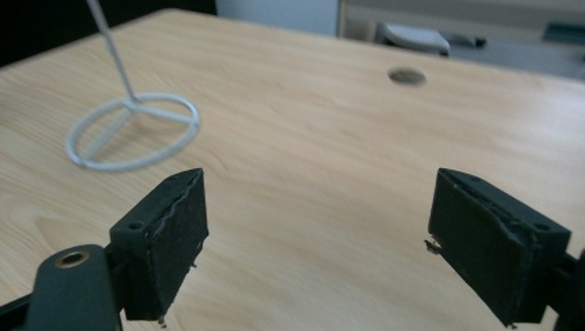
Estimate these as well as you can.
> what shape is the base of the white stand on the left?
a round ring
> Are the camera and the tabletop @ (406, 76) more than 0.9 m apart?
no
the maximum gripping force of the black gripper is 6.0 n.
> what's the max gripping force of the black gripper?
the black gripper's maximum gripping force is 6.0 n.
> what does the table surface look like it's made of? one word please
wood
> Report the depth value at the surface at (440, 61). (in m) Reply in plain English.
The camera's distance to the surface at (440, 61) comes out to 0.439 m.
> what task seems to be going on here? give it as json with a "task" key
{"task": "no clear task, the gripper is open with nothing between its fingers"}
